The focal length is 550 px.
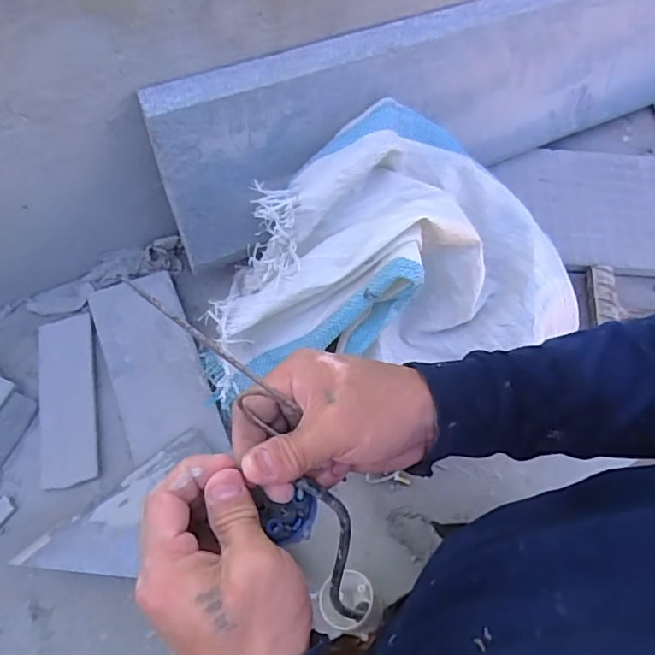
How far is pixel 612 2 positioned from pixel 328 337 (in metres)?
0.497

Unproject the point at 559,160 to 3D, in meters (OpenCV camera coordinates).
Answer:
(0.307, -0.221, 0.733)

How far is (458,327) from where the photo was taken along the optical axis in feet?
1.908

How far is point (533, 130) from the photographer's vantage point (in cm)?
69.0

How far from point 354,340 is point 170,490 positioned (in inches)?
11.47

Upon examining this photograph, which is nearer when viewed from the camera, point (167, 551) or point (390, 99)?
point (167, 551)

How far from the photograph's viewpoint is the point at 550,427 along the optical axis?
12.90 inches

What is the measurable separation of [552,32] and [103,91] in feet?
1.542

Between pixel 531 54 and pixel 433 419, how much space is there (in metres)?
0.499

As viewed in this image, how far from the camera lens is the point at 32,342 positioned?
60.5cm

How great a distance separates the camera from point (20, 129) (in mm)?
454

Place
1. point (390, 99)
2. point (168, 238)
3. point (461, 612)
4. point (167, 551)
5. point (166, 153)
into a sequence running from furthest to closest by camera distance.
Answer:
point (168, 238) → point (390, 99) → point (166, 153) → point (461, 612) → point (167, 551)

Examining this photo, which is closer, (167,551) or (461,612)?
(167,551)

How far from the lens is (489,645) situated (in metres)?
0.292

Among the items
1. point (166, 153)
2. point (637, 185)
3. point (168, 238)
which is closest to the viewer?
point (166, 153)

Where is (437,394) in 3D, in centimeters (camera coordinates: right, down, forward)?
(6.0, 3.6, 30.1)

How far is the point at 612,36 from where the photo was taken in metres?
0.652

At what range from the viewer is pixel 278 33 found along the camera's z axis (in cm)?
48.9

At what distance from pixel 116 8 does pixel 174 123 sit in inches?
3.85

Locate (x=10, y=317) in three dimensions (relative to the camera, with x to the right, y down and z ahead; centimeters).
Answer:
(-35.0, -1.1, 61.3)

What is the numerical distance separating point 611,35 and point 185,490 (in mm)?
696

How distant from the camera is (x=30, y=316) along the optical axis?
61.5 cm

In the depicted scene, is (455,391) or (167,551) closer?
(167,551)
